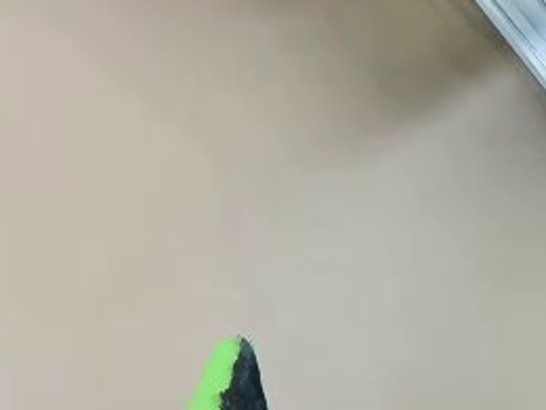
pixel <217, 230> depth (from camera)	54.3 cm.
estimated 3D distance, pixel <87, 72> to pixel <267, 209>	16.9 cm.
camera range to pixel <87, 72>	55.6 cm.
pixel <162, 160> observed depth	54.9 cm.
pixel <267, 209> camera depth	55.1 cm.
